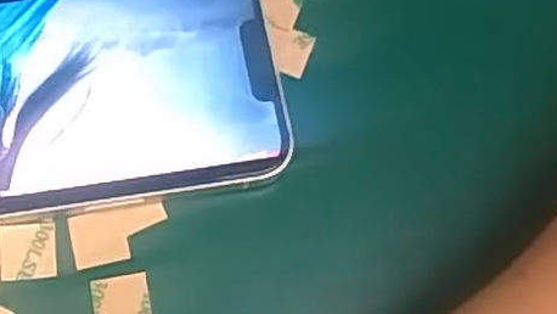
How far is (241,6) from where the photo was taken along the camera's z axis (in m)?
0.236

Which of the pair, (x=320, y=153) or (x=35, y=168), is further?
(x=320, y=153)

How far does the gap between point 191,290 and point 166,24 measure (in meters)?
0.077

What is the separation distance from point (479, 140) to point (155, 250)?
3.99 inches

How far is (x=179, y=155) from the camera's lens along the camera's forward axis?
220 mm

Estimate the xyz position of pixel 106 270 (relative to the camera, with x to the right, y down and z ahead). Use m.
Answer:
(-0.047, 0.031, 0.215)

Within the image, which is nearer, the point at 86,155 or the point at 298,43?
the point at 86,155

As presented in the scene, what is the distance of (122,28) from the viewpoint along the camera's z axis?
229mm

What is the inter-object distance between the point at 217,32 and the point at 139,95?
30 mm

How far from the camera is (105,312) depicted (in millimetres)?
212

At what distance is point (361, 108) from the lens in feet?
0.848

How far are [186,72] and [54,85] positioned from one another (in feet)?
0.126

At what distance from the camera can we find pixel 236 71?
229mm

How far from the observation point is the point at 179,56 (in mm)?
229

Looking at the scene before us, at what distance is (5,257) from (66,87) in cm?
5.0

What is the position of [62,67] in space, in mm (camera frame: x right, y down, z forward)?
(-62, -26, 222)

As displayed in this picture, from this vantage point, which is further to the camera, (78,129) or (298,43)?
(298,43)

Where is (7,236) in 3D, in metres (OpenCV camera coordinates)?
(-0.074, 0.022, 0.213)

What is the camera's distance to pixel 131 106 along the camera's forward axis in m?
0.223

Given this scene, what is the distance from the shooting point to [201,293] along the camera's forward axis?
0.711 feet
